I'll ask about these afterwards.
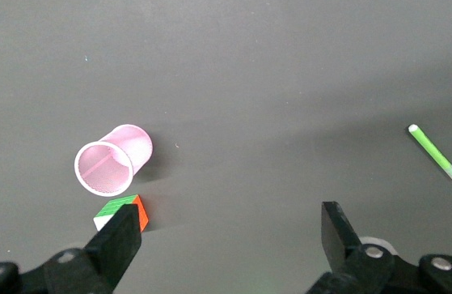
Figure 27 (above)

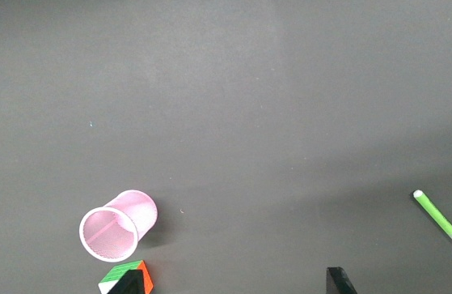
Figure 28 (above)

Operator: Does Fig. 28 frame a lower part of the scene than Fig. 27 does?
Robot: no
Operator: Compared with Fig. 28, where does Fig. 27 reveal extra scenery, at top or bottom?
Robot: bottom
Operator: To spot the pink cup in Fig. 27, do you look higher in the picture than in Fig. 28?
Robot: yes
